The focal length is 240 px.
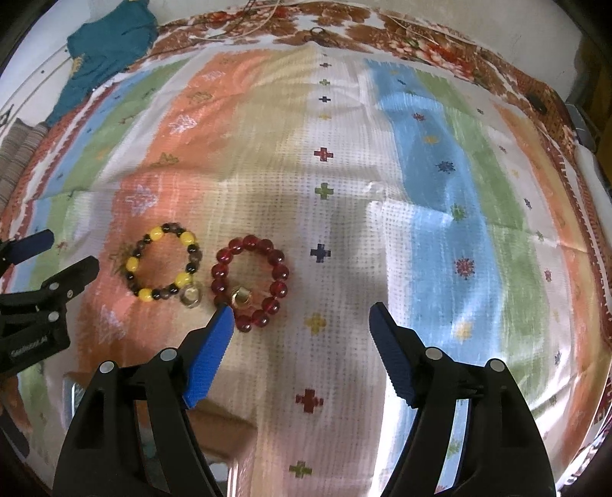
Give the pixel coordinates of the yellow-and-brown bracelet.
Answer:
(132,263)

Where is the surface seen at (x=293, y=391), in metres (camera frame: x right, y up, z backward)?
(-0.009, -0.103, -0.150)

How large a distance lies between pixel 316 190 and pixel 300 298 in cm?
9.6

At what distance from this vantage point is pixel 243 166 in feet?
0.710

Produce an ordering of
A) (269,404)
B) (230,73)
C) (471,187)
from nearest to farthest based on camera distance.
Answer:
(269,404) < (471,187) < (230,73)

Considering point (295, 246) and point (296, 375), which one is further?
point (295, 246)

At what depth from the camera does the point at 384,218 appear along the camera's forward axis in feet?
0.660

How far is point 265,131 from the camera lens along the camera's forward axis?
24.6 cm

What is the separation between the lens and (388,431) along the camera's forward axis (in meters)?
0.129

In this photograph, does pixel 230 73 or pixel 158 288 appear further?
pixel 230 73

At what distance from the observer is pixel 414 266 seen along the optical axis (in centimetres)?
18.9

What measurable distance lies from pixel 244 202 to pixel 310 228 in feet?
0.217

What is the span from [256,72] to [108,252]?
13.83 inches

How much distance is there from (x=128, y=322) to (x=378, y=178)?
0.275 m

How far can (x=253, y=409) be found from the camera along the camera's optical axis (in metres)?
0.145

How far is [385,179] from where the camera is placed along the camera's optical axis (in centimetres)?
21.8

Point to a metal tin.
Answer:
(72,389)

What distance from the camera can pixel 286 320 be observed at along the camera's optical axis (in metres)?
0.172

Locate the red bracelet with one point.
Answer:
(279, 271)

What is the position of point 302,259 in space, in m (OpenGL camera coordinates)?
(-0.002, -0.008, -0.191)
